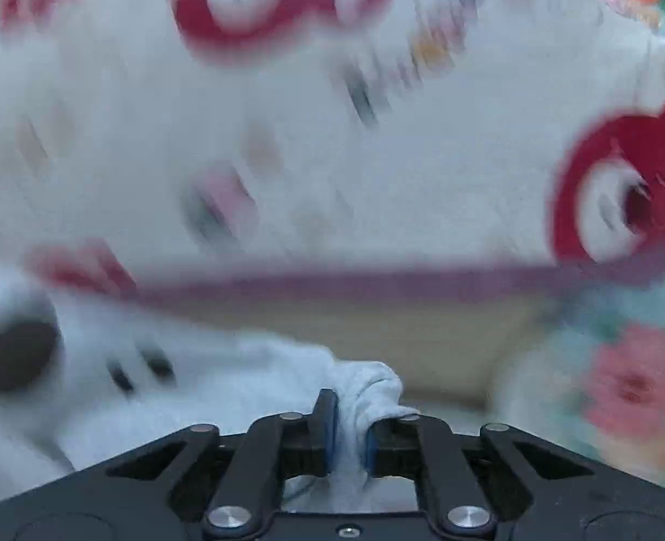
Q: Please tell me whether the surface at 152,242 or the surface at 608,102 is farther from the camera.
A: the surface at 152,242
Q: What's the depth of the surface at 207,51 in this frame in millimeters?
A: around 362 mm
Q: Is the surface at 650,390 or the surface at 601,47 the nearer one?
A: the surface at 601,47
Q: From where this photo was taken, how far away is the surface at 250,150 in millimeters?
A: around 397 mm
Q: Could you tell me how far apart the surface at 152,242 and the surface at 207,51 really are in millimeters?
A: around 221 mm
